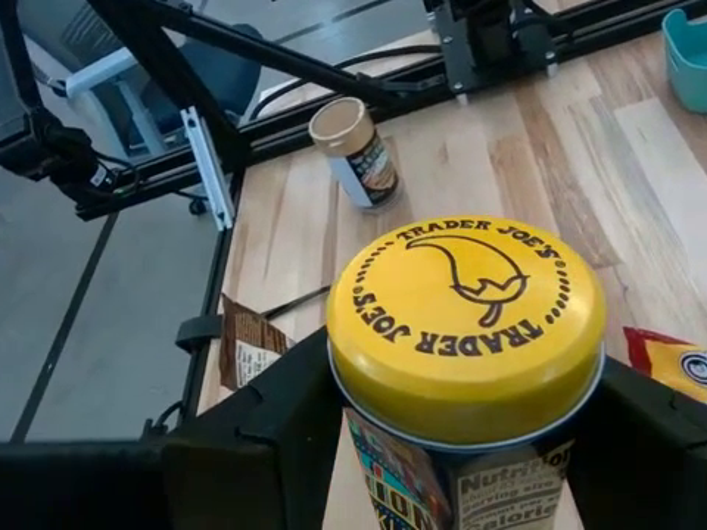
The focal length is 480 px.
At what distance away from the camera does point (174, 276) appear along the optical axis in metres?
1.983

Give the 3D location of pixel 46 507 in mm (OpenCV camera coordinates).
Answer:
(-22, 18, 37)

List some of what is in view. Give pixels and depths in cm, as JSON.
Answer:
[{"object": "yellow lid", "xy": [438, 383], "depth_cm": 6.6}]

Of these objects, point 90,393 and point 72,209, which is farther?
point 72,209

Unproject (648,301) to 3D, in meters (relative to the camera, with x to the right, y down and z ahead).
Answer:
(0.227, 0.028, 0.346)

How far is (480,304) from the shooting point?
7.4 cm

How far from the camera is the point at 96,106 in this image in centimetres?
149.7

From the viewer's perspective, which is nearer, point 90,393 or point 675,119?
point 675,119

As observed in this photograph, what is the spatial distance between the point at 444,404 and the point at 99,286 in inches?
92.63

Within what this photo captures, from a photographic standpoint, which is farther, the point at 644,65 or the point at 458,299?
the point at 644,65

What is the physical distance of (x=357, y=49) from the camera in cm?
248.5

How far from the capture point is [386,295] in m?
0.080

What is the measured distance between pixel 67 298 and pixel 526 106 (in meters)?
2.222

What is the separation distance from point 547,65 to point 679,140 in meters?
0.177

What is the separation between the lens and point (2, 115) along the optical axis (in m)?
0.623

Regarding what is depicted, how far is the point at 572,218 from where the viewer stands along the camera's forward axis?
415 millimetres

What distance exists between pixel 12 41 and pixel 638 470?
2.643 feet

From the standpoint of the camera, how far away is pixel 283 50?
0.548 metres
